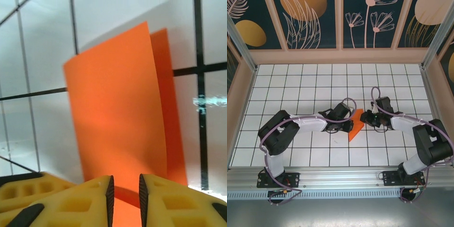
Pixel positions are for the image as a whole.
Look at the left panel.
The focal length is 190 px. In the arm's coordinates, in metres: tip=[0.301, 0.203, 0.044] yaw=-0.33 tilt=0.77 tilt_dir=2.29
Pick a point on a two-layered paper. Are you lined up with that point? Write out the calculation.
Two-layered paper: pixel (113, 109)
Where the gripper would land if it went straight down: (157, 166)
Gap right in the image ≈ -0.032 m
Gap up in the image ≈ 0.035 m
Image right, in the arm's axes = (cos(yaw), sin(yaw)) = (cos(-0.33), sin(-0.33)) = (0.946, -0.324)
Image up, in the arm's axes = (-sin(yaw), cos(yaw)) = (0.324, 0.946)
Move = gap right × image right + gap up × image up = -0.032 × (0.946, -0.324) + 0.035 × (0.324, 0.946) = (-0.019, 0.043) m
New position = tip + move = (0.301, 0.203) + (-0.019, 0.043) = (0.282, 0.246) m
Distance to move = √((-0.019)² + 0.043²) = 0.047 m
Lined up (within 0.02 m)? 0.047 ≥ 0.02, so no
